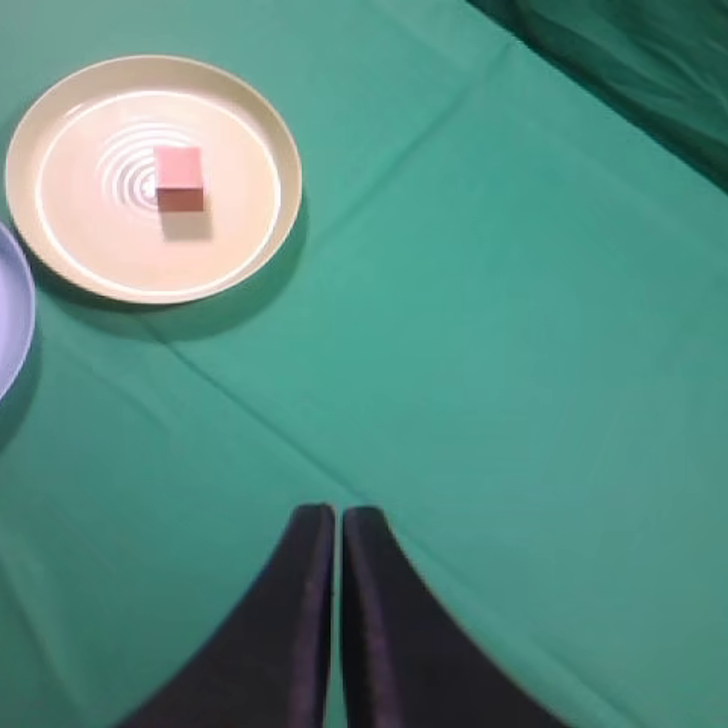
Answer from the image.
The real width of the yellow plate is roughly 7.4 inches.
